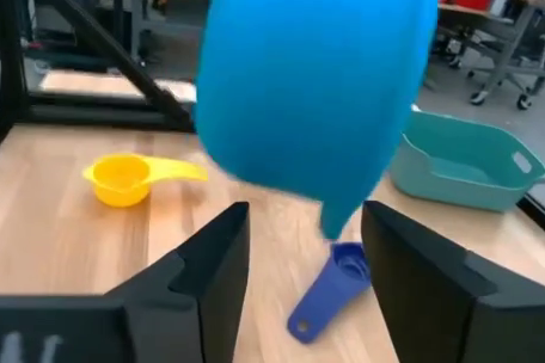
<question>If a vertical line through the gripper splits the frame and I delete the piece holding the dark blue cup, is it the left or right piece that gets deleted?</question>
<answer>right</answer>
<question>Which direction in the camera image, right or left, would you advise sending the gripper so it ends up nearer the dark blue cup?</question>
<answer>right</answer>
